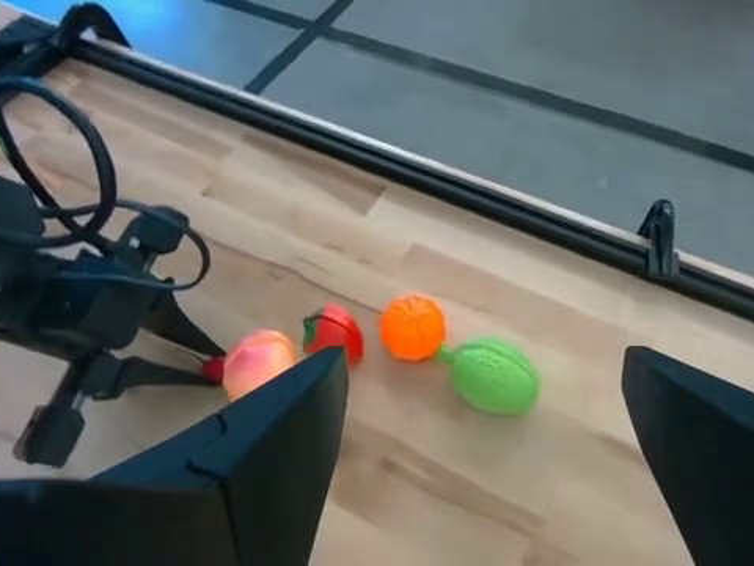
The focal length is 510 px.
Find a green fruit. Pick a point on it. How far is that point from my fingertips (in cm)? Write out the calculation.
Where the fingertips would meet: at (501, 369), depth ≈ 10.9 cm
Green fruit: at (494, 374), depth ≈ 36.4 cm
Forward = object depth − fingertip depth = 36.4 − 10.9 = 25.5 cm
Right of the fingertips ≈ 2.0 cm
Down from the fingertips ≈ 4.8 cm
Total distance = √(forward² + right² + down²) = √(25.5² + 2.0² + 4.8²) = 26.0 cm
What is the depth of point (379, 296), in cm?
44.3
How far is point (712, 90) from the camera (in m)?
1.92
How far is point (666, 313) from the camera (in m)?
0.43
